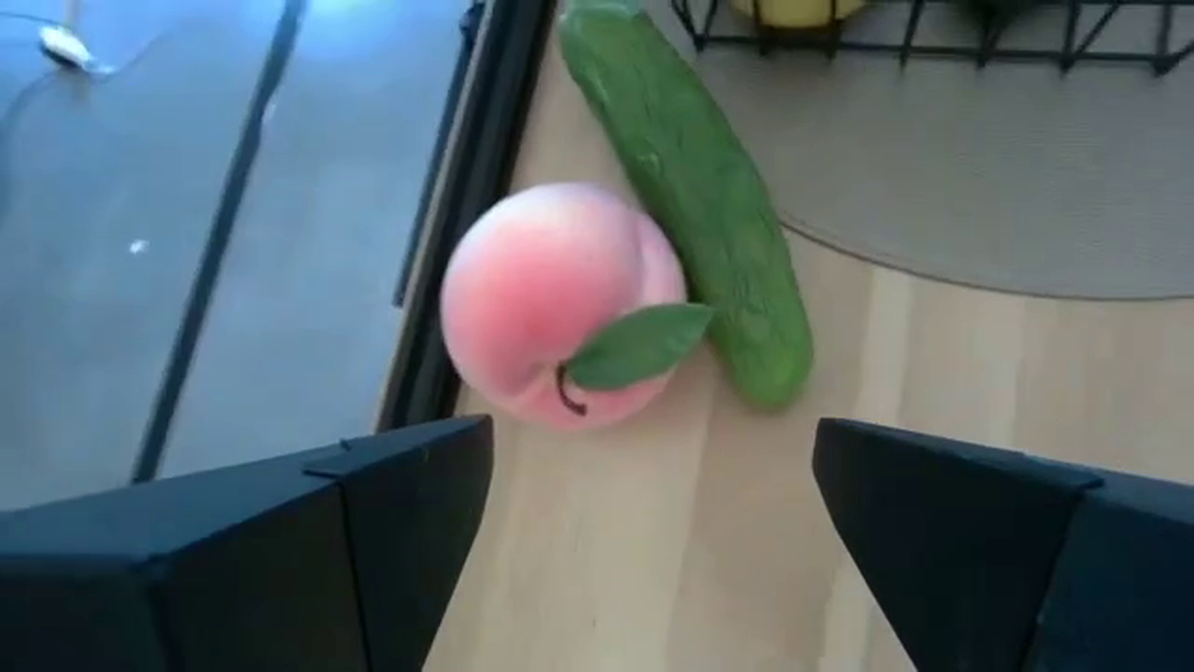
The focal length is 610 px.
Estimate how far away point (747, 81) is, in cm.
24.1
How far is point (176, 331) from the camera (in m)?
1.407
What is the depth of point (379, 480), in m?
0.070
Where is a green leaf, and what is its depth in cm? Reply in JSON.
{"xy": [640, 346], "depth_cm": 16.6}
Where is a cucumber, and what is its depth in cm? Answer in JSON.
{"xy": [691, 168], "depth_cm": 20.5}
